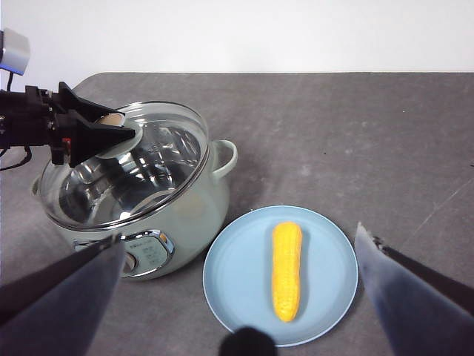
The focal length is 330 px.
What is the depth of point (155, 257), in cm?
42.0
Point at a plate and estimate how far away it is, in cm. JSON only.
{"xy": [230, 277], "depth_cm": 45.4}
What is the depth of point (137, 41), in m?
0.92
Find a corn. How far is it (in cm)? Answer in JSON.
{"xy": [287, 270], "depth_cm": 41.1}
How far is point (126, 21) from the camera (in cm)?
87.8
